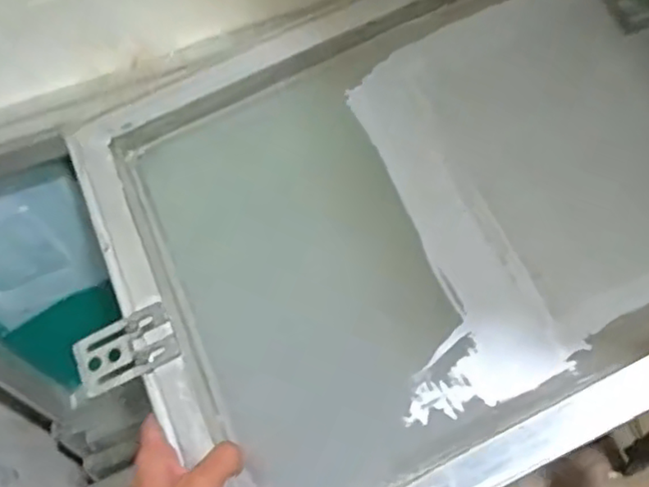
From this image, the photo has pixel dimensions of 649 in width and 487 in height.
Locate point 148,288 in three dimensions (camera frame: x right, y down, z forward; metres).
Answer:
(-0.140, 0.040, 0.585)

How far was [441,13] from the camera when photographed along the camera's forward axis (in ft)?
2.103

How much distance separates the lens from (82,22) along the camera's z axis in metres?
0.697

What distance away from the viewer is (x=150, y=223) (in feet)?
2.076

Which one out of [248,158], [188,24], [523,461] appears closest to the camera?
[523,461]

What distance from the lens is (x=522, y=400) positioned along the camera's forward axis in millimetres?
478

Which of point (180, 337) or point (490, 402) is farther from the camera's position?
point (180, 337)

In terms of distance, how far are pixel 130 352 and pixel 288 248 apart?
15.2 centimetres

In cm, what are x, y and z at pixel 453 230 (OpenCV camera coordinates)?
(11.4, -1.1, 55.3)

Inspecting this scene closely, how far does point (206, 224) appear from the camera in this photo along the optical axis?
1.985 feet

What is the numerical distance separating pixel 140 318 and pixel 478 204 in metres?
0.299

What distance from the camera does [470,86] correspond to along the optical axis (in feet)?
1.999

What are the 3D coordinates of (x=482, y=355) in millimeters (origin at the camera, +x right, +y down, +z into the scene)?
(128, 91, 502)

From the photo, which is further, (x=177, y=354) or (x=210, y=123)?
(x=210, y=123)

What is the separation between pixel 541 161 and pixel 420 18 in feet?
0.614

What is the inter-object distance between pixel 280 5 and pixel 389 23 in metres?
0.122

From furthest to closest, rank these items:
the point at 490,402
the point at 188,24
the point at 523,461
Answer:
the point at 188,24
the point at 490,402
the point at 523,461

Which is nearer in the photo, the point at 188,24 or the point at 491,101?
the point at 491,101

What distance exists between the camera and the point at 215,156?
0.631 m

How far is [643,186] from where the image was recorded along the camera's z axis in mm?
542

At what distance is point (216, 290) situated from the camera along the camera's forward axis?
0.578m

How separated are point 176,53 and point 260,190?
0.217m

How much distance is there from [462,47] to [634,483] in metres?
1.065
